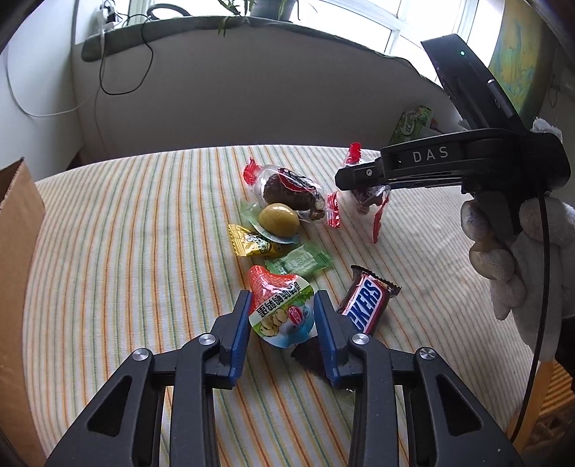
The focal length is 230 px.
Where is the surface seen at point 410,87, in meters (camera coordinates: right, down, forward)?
(0.467, -0.551, 0.628)

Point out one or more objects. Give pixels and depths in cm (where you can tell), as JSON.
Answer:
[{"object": "yellow wrapper", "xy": [251, 245], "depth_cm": 14.0}, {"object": "clear red-edged cake pack", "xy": [292, 191]}, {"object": "red-and-green egg pouch", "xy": [281, 306], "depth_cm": 10.4}, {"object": "cardboard box", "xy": [13, 252]}, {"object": "green sachet", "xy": [299, 263], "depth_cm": 15.0}, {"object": "sealed yellow egg", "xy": [278, 218], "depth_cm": 15.5}]

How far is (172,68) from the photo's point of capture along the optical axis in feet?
1.29

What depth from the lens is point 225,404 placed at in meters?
0.09

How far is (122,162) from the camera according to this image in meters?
0.19

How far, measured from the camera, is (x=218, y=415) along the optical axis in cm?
8.1

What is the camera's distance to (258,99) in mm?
544

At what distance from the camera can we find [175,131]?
0.52 metres

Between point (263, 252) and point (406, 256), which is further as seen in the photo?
point (406, 256)

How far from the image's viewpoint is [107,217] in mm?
143

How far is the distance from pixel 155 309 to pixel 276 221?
9.8 cm

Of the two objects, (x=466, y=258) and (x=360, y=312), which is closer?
(x=360, y=312)

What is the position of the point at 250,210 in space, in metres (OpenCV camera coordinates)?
(-0.027, -0.017, 0.163)

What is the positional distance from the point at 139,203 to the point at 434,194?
14.34 inches

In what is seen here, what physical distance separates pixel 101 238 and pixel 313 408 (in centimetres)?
18.3

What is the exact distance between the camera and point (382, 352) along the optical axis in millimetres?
66

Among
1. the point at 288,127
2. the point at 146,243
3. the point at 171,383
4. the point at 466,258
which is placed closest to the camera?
the point at 171,383

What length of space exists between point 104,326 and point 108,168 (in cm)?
17.3
